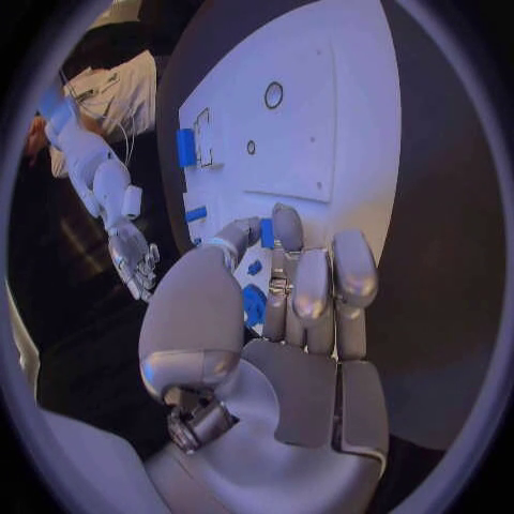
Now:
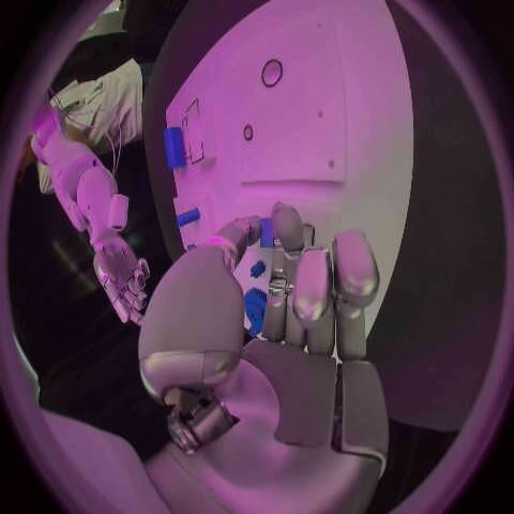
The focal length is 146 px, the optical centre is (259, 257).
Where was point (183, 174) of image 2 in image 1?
[193, 172]
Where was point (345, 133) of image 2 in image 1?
[334, 158]
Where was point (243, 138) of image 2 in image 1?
[247, 151]
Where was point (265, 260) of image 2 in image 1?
[263, 260]
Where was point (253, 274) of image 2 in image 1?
[250, 272]
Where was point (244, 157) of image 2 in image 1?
[247, 169]
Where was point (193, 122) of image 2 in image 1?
[203, 128]
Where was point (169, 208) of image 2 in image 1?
[179, 201]
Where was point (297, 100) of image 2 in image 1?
[294, 123]
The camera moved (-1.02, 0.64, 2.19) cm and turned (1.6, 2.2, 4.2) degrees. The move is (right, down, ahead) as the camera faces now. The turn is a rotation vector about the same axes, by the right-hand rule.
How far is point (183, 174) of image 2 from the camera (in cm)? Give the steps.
Same point in image 1: (193, 172)
Lens distortion: too large to triangulate
Depth by eye ~ 23.7 cm
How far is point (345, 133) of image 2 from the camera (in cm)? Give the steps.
Same point in image 1: (334, 158)
Lens distortion: too large to triangulate
Depth by eye ~ 7.9 cm
